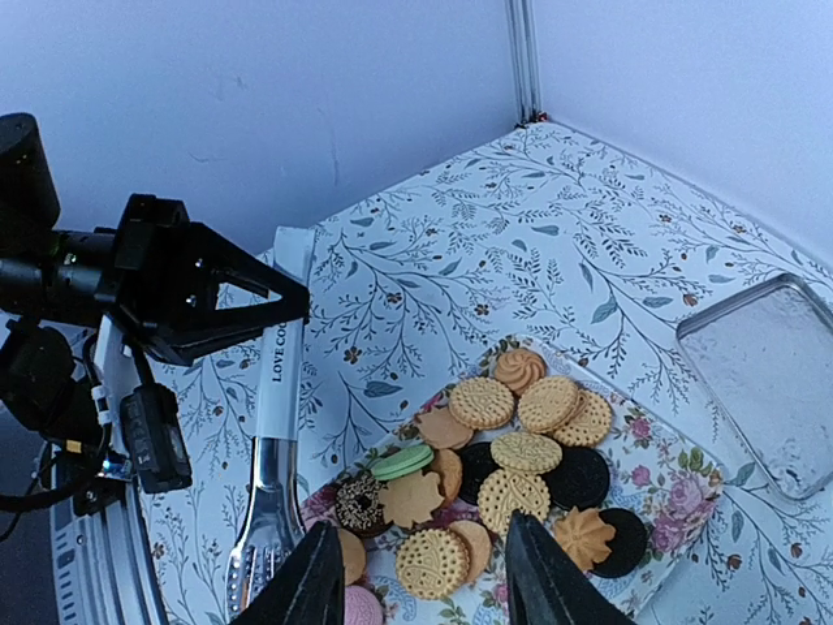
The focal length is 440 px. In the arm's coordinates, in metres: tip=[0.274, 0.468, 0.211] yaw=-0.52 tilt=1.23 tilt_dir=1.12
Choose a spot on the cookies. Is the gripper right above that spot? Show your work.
Cookies: at (503, 455)
Going straight down, the gripper lands at: (484, 611)
Error right in the picture ≈ 0.022 m
Error up in the picture ≈ 0.095 m
Picture right, in the arm's axes = (cos(yaw), sin(yaw)) = (cos(-0.52), sin(-0.52)) = (0.868, -0.497)
Picture up, in the arm's axes = (-sin(yaw), cos(yaw)) = (0.497, 0.868)
Move = error right × picture right + error up × picture up = 0.022 × (0.868, -0.497) + 0.095 × (0.497, 0.868) = (0.066, 0.072) m
Goal = tip + move = (0.274, 0.468) + (0.066, 0.072) = (0.340, 0.540) m
Distance to move = √(0.066² + 0.072²) = 0.098 m
Lined up (within 0.02 m)? 0.098 ≥ 0.02, so no
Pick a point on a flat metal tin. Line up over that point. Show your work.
Flat metal tin: at (773, 378)
Going straight down, the gripper lands at: (484, 611)
Error right in the picture ≈ 0.264 m
Error up in the picture ≈ 0.129 m
Picture right, in the arm's axes = (cos(yaw), sin(yaw)) = (cos(-0.52), sin(-0.52)) = (0.868, -0.497)
Picture up, in the arm's axes = (-sin(yaw), cos(yaw)) = (0.497, 0.868)
Move = error right × picture right + error up × picture up = 0.264 × (0.868, -0.497) + 0.129 × (0.497, 0.868) = (0.293, -0.019) m
Goal = tip + move = (0.274, 0.468) + (0.293, -0.019) = (0.567, 0.449) m
Distance to move = √(0.293² + (-0.019)²) = 0.294 m
Already lined up (within 0.02 m)? 0.294 ≥ 0.02, so no
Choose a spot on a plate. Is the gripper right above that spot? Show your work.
Plate: at (677, 483)
Going straight down, the gripper lands at: (484, 611)
Error right in the picture ≈ 0.144 m
Error up in the picture ≈ 0.065 m
Picture right, in the arm's axes = (cos(yaw), sin(yaw)) = (cos(-0.52), sin(-0.52)) = (0.868, -0.497)
Picture up, in the arm's axes = (-sin(yaw), cos(yaw)) = (0.497, 0.868)
Move = error right × picture right + error up × picture up = 0.144 × (0.868, -0.497) + 0.065 × (0.497, 0.868) = (0.157, -0.015) m
Goal = tip + move = (0.274, 0.468) + (0.157, -0.015) = (0.431, 0.453) m
Distance to move = √(0.157² + (-0.015)²) = 0.158 m
Lined up (within 0.02 m)? 0.158 ≥ 0.02, so no
